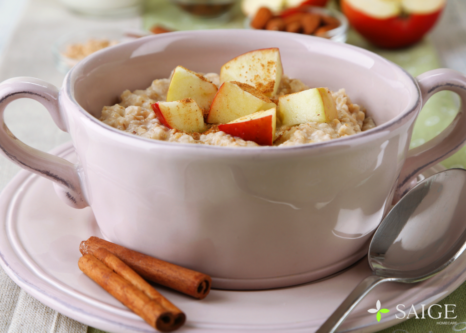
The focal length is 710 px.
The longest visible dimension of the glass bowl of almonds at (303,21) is 69 mm.
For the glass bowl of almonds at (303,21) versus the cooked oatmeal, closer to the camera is the cooked oatmeal.
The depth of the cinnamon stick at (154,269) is 241 mm.
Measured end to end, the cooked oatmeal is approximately 105 mm.
